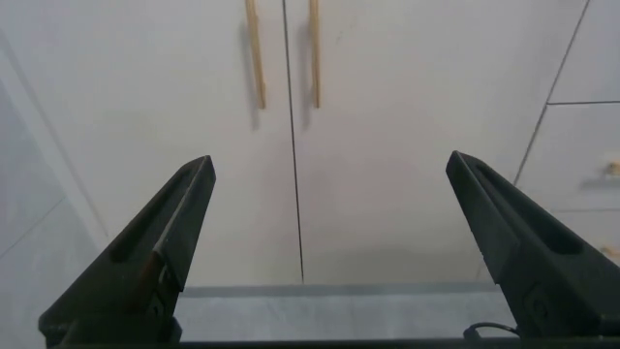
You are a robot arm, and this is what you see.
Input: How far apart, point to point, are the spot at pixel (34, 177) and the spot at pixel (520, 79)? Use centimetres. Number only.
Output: 76
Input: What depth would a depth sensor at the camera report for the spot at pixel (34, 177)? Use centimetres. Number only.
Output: 50
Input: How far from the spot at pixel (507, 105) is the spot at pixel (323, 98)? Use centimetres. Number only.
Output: 28
